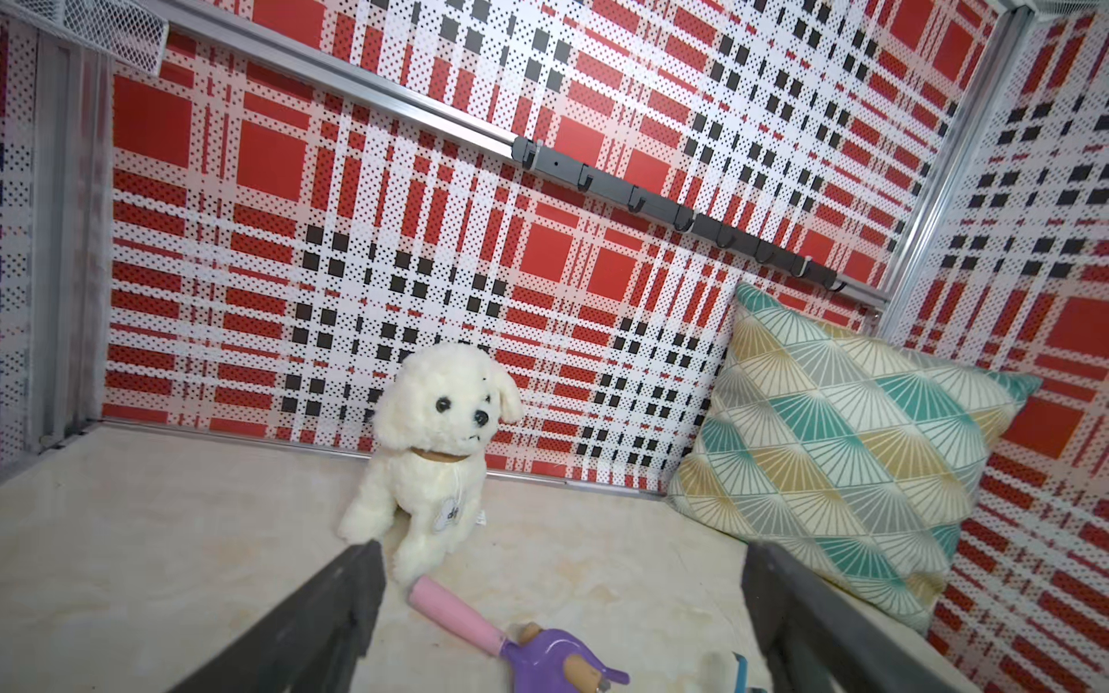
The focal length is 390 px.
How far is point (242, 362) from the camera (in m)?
0.54
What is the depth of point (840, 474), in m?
0.57
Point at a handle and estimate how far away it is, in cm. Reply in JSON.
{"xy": [433, 600], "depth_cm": 36.5}
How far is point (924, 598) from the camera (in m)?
0.58
